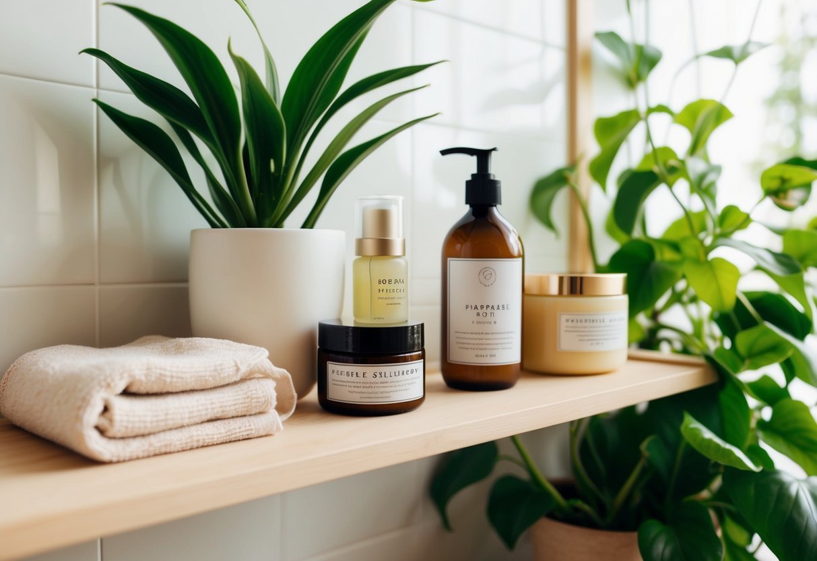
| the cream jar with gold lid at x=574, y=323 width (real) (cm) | 9.3 |
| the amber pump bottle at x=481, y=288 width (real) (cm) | 6.5 |
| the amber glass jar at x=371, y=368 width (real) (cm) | 7.6 |
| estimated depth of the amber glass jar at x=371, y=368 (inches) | 23.9 |
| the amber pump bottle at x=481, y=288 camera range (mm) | 695 |
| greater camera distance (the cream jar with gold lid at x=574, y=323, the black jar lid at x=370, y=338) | cream jar with gold lid |
